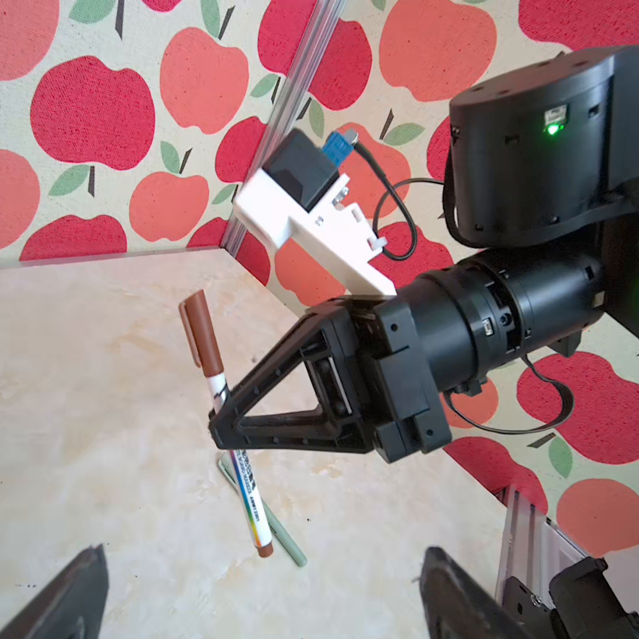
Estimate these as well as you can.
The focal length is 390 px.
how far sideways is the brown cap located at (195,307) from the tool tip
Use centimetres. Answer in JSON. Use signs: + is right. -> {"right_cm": -2.9}
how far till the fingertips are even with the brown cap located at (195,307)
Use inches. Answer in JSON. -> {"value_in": 4.2}
